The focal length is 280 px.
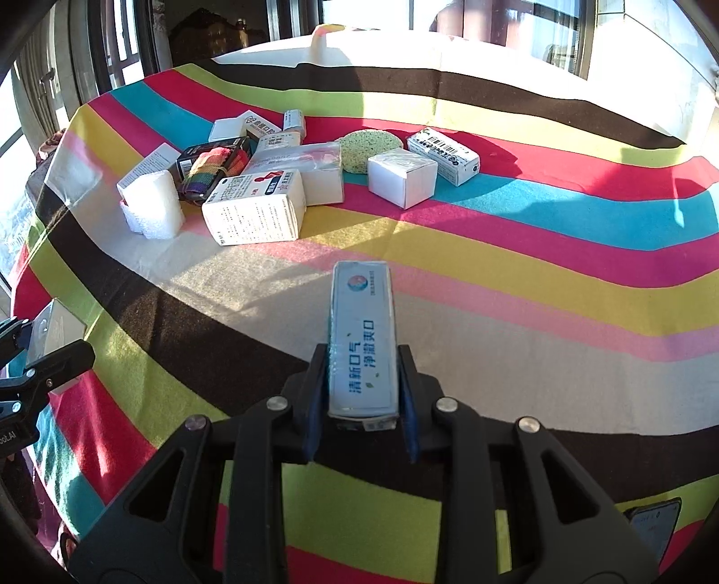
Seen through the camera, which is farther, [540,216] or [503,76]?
[503,76]

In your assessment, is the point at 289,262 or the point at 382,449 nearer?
the point at 382,449

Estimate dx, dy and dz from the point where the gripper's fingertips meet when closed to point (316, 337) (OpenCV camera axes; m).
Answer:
(-0.026, -0.006, 0.014)

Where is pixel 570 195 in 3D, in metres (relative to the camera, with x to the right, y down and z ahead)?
(0.209, -0.086, 0.213)

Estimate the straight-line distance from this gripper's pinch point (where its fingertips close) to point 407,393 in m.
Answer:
0.045

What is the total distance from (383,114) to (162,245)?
289mm

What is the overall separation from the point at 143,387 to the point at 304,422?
4.91 inches

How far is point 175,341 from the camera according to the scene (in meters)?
0.139

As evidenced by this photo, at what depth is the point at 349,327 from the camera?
0.102 meters

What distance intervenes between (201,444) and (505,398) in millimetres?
130

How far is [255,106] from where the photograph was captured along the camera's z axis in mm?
338

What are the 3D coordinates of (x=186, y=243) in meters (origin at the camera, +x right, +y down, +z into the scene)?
(-0.150, -0.031, 0.199)

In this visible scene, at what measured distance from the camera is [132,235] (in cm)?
21.5

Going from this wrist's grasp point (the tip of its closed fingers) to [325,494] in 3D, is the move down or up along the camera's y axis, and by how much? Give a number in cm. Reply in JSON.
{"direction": "down", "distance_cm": 5.4}

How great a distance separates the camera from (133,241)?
208 millimetres

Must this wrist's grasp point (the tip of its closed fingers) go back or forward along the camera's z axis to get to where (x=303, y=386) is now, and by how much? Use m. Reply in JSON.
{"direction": "back", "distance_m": 0.043}

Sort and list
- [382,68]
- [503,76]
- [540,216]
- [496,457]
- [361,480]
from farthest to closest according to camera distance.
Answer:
[382,68]
[503,76]
[540,216]
[361,480]
[496,457]

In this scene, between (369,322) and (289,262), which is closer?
(369,322)

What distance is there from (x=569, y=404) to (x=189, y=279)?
0.255 m

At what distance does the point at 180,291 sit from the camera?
164 mm

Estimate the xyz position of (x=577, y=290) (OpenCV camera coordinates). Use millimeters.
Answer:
(155, 7, 158)

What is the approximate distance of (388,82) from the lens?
11.40 inches

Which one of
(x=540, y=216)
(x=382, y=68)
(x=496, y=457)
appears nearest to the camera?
(x=496, y=457)

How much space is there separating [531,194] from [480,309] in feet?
0.505

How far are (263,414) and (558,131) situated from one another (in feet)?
1.235

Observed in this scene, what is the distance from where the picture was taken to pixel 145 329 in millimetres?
143

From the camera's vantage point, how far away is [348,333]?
0.331ft
